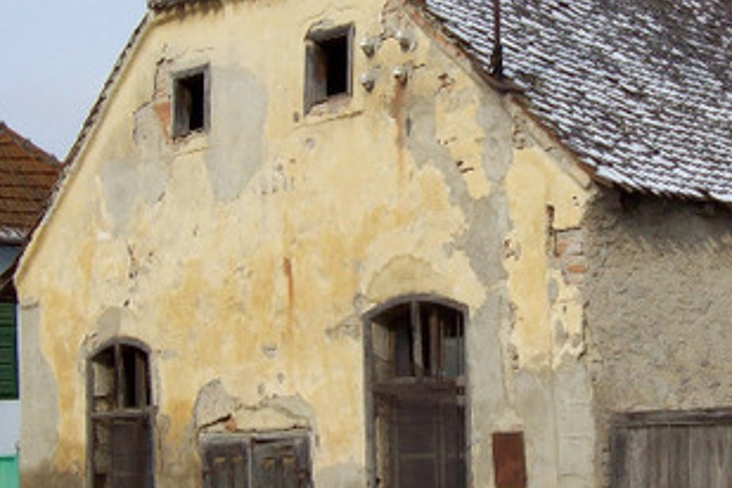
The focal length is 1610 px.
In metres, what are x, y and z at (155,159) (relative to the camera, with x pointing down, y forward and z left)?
(-0.71, 13.87, 1.77)

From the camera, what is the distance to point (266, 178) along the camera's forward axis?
1279 centimetres

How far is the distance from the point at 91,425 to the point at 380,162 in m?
4.13

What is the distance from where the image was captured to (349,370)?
11949mm

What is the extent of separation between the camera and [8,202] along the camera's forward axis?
20076 mm

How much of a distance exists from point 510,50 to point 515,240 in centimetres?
174

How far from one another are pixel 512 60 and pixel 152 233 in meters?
3.77

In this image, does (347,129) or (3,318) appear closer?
(347,129)

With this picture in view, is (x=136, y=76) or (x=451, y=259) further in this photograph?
(x=136, y=76)

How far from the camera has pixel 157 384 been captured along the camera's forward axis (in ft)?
44.8

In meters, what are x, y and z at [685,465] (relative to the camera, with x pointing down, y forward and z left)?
(1.40, 10.04, -2.02)

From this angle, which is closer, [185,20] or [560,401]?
[560,401]

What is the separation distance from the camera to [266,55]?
42.3 feet

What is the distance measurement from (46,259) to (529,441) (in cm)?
601

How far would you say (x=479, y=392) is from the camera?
36.2ft

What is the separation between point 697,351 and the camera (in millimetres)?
10993

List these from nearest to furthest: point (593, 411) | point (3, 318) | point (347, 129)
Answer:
point (593, 411)
point (347, 129)
point (3, 318)

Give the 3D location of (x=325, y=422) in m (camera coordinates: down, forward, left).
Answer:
(1.34, 12.13, 0.30)

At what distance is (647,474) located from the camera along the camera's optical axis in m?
10.2

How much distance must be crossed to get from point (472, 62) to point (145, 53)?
13.0 ft

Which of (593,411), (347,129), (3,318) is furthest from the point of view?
(3,318)

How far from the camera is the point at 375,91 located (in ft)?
39.1

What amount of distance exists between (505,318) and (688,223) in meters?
1.44
